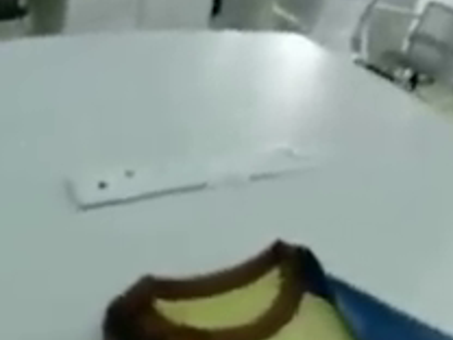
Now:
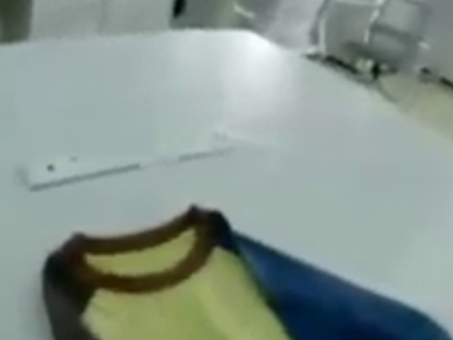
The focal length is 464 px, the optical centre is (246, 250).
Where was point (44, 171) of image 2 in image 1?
[96, 188]
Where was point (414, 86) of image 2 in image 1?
[451, 97]
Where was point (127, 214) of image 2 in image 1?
[192, 246]
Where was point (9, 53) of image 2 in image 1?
[45, 47]
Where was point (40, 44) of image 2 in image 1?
[77, 39]
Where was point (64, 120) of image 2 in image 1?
[114, 126]
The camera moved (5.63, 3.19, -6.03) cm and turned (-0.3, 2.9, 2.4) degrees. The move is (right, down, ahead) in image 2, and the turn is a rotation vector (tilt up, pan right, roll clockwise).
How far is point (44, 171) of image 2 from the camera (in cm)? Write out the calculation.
In image 1: (96, 188)
Lens distortion: too large to triangulate
Estimated depth ≈ 47.0 cm
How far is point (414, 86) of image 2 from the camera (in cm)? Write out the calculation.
In image 1: (451, 97)
Lens distortion: too large to triangulate
Estimated depth ≈ 447.7 cm
